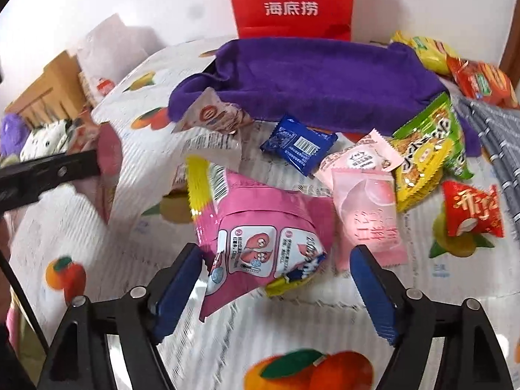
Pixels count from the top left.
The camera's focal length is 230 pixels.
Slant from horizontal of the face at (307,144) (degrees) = 7
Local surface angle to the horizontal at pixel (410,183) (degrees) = 57
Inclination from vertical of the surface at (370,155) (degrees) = 85
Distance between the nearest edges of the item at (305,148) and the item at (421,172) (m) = 0.053
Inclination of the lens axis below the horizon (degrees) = 55
